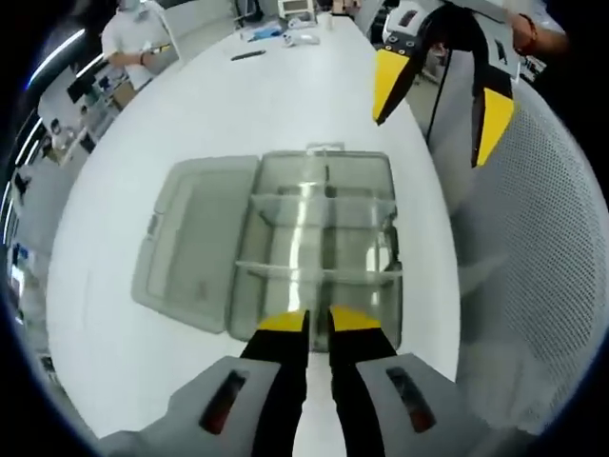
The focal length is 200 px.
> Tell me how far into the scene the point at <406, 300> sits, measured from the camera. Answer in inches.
6 inches
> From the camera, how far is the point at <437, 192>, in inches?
8 inches
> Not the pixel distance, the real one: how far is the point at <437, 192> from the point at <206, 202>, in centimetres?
25 centimetres
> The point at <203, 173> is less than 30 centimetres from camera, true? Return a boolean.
true
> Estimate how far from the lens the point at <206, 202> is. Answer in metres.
0.18 metres
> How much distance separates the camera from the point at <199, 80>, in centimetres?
43 centimetres
